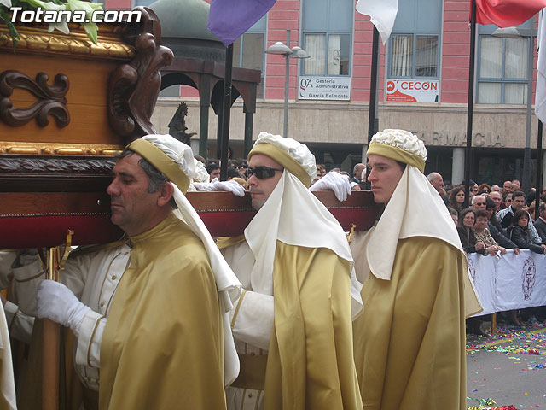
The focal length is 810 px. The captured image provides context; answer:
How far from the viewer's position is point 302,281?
14.0 feet

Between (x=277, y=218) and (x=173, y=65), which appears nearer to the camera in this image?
(x=277, y=218)

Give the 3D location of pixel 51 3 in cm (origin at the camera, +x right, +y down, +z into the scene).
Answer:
(-88, -80, 322)

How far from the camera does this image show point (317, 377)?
4129 millimetres

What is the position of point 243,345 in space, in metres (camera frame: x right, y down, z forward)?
(-0.16, 0.76, 4.38)

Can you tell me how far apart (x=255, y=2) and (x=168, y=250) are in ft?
9.53

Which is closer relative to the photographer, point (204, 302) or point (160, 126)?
point (204, 302)

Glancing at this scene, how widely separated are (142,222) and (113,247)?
0.24 m

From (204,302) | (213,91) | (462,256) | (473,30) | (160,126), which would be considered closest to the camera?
(204,302)

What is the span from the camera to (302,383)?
163 inches

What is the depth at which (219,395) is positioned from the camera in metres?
3.39

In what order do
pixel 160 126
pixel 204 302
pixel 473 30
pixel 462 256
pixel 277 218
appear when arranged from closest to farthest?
pixel 204 302 < pixel 277 218 < pixel 462 256 < pixel 473 30 < pixel 160 126

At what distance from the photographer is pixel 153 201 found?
3588 millimetres

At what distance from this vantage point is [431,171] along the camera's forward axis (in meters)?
27.9

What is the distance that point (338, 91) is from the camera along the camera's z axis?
2611 centimetres

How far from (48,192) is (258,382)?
1678mm

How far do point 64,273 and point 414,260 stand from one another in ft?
8.07

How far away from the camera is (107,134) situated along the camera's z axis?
3.59 m

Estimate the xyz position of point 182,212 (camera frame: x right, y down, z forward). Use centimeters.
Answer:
(-40, 3, 357)

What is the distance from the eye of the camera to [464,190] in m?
11.5

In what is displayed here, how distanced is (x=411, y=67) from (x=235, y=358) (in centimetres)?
2378

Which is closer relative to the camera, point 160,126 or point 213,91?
point 213,91

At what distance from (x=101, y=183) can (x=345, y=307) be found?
1504 millimetres
